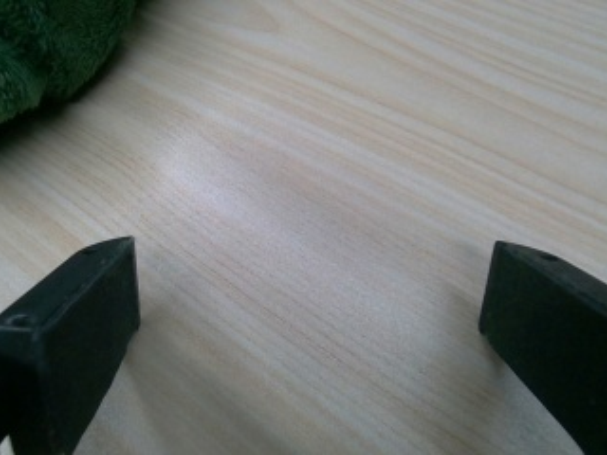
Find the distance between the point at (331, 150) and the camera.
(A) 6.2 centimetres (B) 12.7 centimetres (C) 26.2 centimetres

B

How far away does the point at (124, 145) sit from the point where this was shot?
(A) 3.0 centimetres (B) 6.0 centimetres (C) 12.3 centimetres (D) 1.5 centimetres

C

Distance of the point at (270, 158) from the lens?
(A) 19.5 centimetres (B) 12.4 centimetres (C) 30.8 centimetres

B

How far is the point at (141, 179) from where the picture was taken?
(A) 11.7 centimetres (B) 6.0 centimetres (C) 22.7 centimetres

A

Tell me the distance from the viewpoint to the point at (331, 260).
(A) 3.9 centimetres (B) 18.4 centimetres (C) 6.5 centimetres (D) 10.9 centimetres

D

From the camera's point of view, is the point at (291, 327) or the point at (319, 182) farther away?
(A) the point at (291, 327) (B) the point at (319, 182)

B

